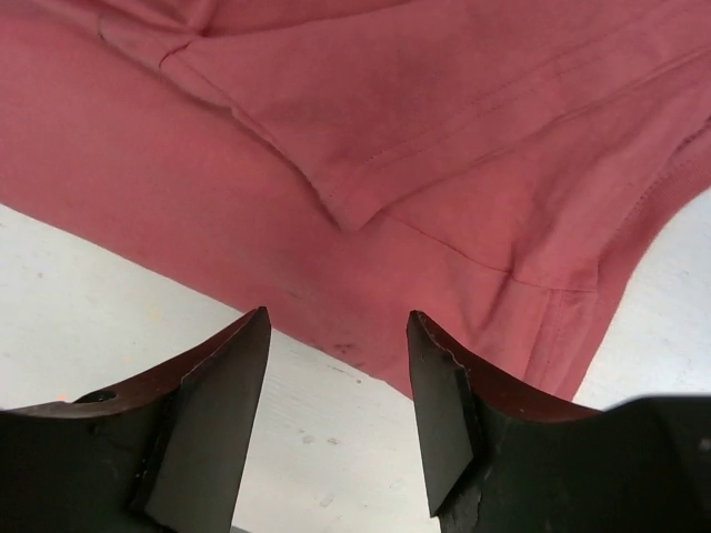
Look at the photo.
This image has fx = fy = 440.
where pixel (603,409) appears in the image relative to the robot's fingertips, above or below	below
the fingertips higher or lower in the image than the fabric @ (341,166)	lower
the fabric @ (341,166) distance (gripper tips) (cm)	7
